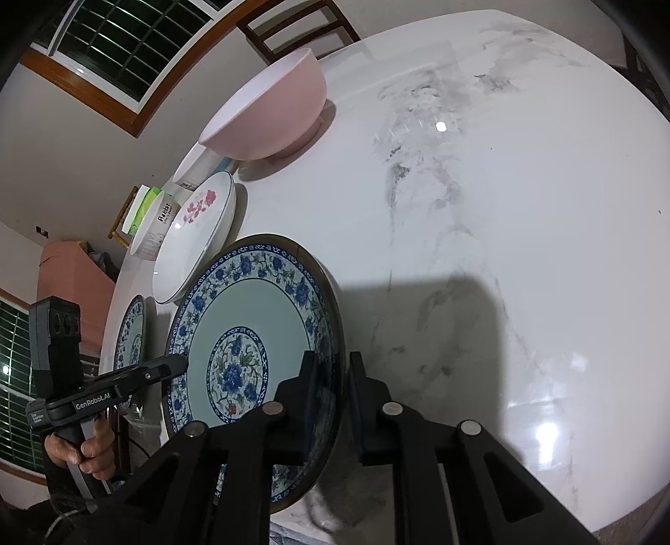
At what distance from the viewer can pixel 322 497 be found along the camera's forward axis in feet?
0.357

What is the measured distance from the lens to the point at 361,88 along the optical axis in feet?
0.768

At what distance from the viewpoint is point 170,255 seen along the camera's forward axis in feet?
0.990

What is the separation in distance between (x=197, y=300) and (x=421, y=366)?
0.188 m

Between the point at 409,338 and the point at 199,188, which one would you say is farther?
the point at 199,188

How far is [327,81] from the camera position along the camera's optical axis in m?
0.294

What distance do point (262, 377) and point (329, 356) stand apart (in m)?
0.063

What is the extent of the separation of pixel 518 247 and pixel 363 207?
10.1 cm

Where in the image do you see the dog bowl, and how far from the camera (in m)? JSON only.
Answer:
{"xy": [194, 165], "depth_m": 0.266}

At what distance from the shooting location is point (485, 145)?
0.127 m

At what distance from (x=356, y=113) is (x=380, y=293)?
0.195 meters

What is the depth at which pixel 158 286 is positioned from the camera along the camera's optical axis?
0.270m

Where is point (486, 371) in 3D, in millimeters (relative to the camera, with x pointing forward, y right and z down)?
(93, 68, 36)

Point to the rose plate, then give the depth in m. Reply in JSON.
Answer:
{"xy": [197, 239], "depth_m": 0.299}

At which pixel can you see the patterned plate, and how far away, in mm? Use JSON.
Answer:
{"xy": [251, 335], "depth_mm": 168}

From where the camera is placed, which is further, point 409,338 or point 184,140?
point 184,140

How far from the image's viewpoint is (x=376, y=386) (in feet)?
0.295

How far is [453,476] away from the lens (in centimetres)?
5.6

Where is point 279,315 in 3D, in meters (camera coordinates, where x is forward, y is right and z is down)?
(0.158, -0.032, 0.016)

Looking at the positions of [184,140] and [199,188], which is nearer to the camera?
[199,188]
